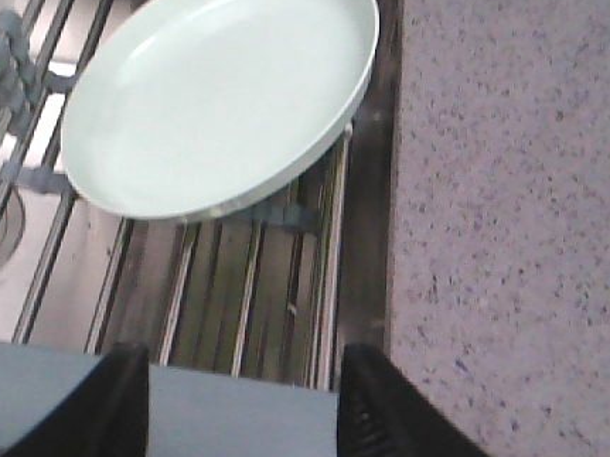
I'm trying to tell which is farther from the camera, pixel 350,317 or pixel 289,3.
pixel 289,3
Which has the larger distance to the camera, pixel 261,109 or pixel 554,245?
pixel 261,109
Which is farther away in this picture, pixel 121,389 or pixel 289,456?
pixel 289,456
Can you tell how far pixel 472,139 is from the camera (m)? No need to be exact.
0.32 m
